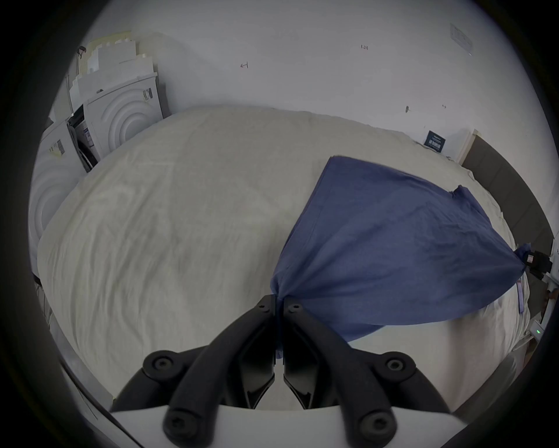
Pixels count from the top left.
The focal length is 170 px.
Prompt: Which is the closer of the two, the surface at 371,261 or the surface at 295,85?
Response: the surface at 371,261

Prompt: So how far away from us is the surface at 327,207 in this picture? Use inches.
Response: approximately 8.8 in

Prompt: Tell me how far it is between the surface at 371,261 and the surface at 327,207. Use inches.
Response: approximately 3.7 in

Prompt: In terms of distance from the camera, does the surface at 366,279 exceed the surface at 381,230?
Response: no

Prompt: how far is the surface at 366,279 from the surface at 186,231 in real life
Use inches.
Response: approximately 9.7 in

